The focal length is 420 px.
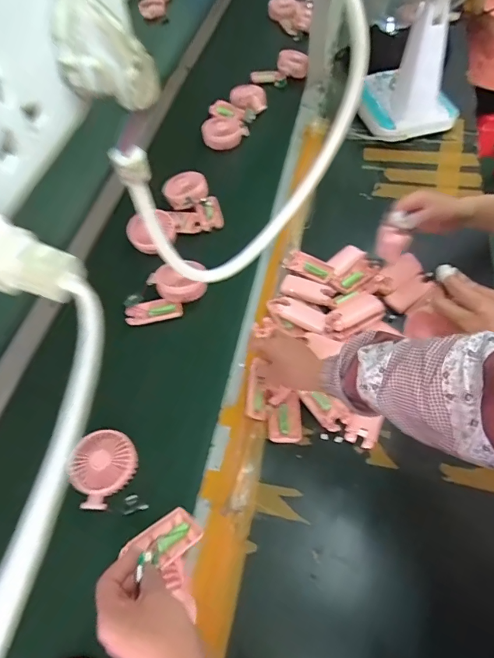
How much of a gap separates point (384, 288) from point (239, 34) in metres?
1.241

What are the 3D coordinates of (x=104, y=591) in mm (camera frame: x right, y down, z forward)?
(-125, 230, 371)

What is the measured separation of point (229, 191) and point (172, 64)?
0.904 metres

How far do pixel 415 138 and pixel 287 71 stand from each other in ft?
1.530

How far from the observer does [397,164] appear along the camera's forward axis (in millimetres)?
1031

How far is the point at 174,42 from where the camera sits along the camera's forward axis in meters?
1.690

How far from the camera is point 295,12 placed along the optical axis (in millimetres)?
1484

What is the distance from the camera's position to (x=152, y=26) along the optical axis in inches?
64.11

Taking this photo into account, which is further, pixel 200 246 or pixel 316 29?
pixel 316 29

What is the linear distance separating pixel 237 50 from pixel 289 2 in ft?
0.792

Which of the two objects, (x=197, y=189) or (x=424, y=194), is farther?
(x=197, y=189)

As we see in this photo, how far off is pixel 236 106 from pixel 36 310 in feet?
2.491

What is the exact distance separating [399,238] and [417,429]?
1.286 ft

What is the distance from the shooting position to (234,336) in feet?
2.659

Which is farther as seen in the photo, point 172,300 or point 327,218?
point 327,218

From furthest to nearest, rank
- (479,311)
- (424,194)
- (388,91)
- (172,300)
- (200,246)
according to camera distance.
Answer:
(388,91) → (200,246) → (172,300) → (424,194) → (479,311)

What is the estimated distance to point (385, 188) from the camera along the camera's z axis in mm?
989

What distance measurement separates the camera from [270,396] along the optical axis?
0.671m

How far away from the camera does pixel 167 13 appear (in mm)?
1680

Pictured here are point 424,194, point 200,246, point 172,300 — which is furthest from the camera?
point 200,246

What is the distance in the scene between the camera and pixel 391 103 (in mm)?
1083

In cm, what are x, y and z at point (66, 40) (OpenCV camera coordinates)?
(-5.8, -9.2, 13.5)

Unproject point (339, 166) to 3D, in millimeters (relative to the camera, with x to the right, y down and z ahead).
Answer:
(225, -394, 1026)
